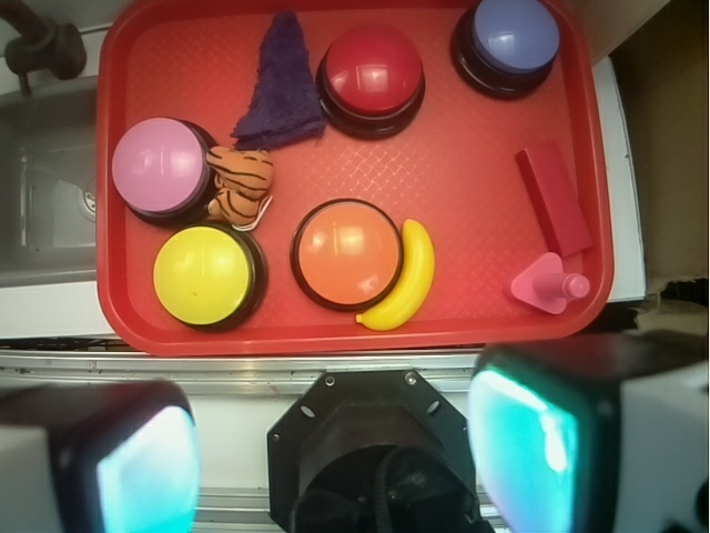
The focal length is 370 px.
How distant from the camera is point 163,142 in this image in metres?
0.258

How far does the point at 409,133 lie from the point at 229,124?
0.483ft

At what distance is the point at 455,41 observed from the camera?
0.288m

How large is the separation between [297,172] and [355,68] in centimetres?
8.7

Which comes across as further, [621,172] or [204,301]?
[621,172]

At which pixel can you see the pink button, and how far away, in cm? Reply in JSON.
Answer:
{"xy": [163, 168], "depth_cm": 25.7}

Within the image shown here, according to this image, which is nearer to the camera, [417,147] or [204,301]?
[204,301]

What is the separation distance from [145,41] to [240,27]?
8.2cm

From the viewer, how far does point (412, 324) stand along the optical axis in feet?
0.935

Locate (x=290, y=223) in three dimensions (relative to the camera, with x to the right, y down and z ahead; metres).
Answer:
(-0.037, -0.038, 0.290)

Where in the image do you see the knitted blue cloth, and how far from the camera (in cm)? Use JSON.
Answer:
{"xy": [283, 90], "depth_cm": 28.4}

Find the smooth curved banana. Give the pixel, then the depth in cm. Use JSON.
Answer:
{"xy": [406, 280], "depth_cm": 27.0}

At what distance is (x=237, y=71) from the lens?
29.6cm

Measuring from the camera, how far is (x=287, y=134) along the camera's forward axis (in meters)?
0.285

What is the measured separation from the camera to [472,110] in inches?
11.71

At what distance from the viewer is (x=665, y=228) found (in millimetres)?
287

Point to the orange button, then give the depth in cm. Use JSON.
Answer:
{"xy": [346, 252], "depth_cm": 25.8}

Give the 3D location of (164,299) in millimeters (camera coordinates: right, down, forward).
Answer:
(-121, 19, 253)

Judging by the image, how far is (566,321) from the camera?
280mm

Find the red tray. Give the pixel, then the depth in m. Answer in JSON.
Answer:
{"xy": [445, 177], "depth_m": 0.294}

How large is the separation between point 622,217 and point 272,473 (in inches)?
13.83

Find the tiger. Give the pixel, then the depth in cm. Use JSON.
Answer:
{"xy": [239, 183], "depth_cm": 25.7}
